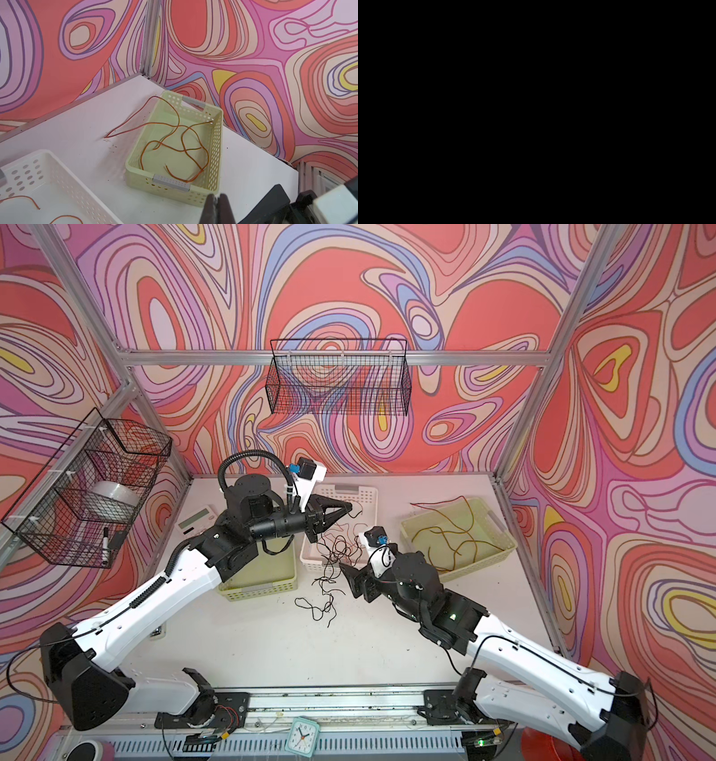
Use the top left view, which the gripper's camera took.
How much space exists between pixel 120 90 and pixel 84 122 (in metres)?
0.172

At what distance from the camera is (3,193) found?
0.411 meters

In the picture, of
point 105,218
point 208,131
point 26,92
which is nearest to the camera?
point 105,218

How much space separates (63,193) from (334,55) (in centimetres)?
73.4

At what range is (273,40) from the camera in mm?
535

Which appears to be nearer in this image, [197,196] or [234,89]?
[197,196]

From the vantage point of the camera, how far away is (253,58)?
59.3 cm

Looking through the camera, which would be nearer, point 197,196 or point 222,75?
point 197,196

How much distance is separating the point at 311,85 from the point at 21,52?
2.506 feet

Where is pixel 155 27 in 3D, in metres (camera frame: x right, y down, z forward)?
(-0.087, -0.313, 0.758)

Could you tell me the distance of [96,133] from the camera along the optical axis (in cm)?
58.6

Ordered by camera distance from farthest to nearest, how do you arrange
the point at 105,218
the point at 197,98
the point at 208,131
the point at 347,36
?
the point at 197,98 → the point at 208,131 → the point at 347,36 → the point at 105,218

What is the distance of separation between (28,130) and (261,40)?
67.4cm

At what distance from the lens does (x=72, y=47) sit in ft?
1.917

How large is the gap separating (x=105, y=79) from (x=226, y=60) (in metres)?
0.441

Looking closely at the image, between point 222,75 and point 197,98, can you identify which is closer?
point 222,75

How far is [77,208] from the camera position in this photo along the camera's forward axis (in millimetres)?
439

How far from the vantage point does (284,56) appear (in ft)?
1.755

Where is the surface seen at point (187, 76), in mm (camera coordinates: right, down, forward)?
(40, -139, 785)

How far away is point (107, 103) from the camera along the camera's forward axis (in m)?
0.676

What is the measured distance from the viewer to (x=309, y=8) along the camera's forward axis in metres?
0.445

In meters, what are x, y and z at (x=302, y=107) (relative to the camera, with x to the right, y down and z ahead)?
(0.414, -0.012, 0.572)

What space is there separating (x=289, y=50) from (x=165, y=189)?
0.500 m
